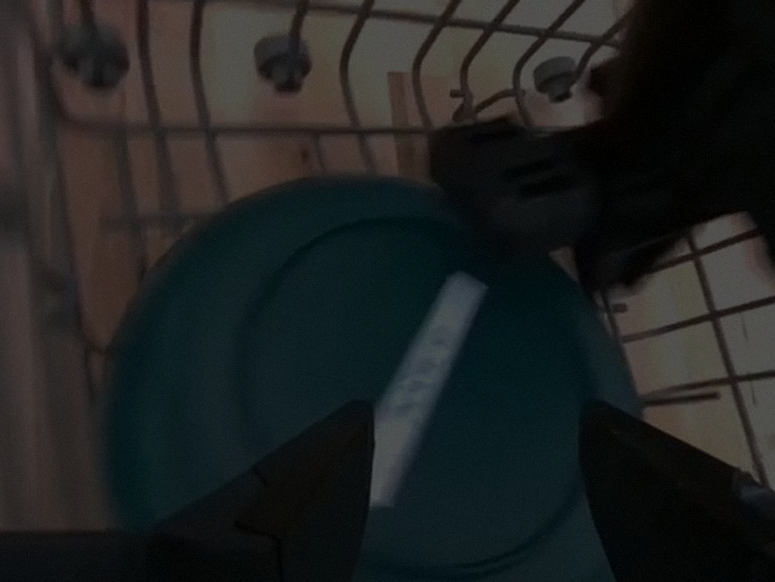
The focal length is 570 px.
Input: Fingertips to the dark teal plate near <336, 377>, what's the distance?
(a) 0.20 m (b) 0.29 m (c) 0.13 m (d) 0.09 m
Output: d
